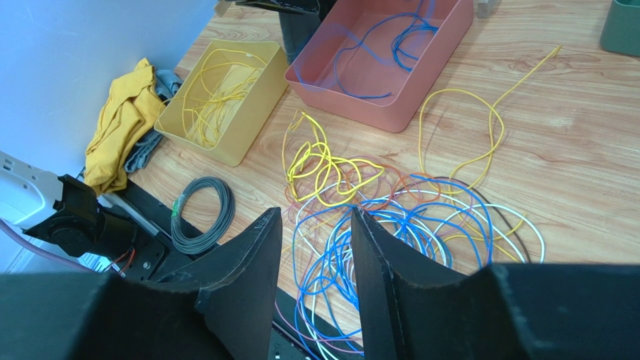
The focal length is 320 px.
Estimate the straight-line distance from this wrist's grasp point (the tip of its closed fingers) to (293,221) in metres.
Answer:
0.27

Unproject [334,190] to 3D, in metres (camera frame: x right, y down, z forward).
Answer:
(0.023, 0.015, 0.411)

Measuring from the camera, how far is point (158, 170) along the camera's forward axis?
0.60m

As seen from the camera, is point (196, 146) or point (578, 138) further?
point (196, 146)

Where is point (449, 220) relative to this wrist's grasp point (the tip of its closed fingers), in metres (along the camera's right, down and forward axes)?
(0.139, 0.026, 0.184)

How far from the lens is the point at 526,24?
394mm

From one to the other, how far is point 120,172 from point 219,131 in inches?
9.11

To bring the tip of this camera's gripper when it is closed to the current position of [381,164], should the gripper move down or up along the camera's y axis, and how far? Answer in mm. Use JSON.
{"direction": "up", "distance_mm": 35}

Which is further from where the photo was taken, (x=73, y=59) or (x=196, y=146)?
(x=73, y=59)

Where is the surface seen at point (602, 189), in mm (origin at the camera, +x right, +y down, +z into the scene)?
(258, 10, 287)

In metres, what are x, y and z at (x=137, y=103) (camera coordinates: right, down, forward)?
(-0.342, -0.144, 0.612)

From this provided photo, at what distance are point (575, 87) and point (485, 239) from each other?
0.634 feet

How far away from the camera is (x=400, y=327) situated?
0.06m

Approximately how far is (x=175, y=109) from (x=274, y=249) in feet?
1.75

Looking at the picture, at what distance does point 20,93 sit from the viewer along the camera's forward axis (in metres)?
0.61

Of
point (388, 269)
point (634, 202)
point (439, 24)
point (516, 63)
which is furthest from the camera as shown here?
point (439, 24)

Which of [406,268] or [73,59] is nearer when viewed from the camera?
[406,268]

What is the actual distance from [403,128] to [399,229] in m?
0.13

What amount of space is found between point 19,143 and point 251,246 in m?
0.79

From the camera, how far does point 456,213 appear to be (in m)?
0.33

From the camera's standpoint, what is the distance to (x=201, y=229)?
48.5cm

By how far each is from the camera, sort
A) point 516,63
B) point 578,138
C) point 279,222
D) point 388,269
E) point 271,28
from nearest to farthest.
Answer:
1. point 388,269
2. point 279,222
3. point 578,138
4. point 516,63
5. point 271,28

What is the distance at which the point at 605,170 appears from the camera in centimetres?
29.2

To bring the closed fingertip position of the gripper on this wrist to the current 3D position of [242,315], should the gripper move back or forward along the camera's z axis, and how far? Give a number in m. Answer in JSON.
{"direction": "back", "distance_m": 0.075}

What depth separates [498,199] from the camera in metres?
0.32

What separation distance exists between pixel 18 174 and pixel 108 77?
0.41m

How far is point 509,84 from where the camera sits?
0.37 meters
